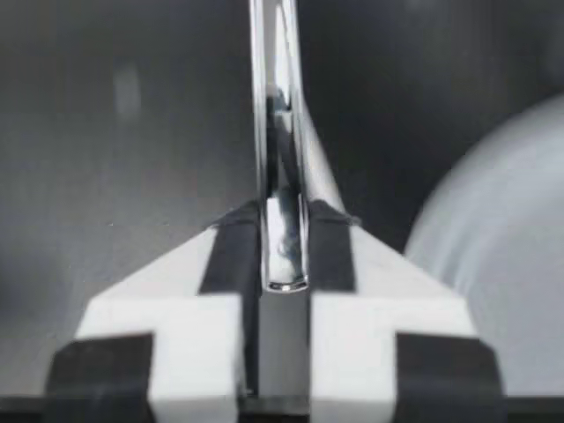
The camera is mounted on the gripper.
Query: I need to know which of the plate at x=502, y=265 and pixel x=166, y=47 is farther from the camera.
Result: pixel x=166, y=47
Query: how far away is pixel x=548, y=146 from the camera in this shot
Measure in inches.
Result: 12.1 in
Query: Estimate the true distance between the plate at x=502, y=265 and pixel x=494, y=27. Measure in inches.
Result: 5.9 in
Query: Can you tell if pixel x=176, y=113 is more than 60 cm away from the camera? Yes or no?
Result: no
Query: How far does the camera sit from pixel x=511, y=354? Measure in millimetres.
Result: 281 mm
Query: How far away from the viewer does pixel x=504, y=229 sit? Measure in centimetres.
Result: 30.0 cm
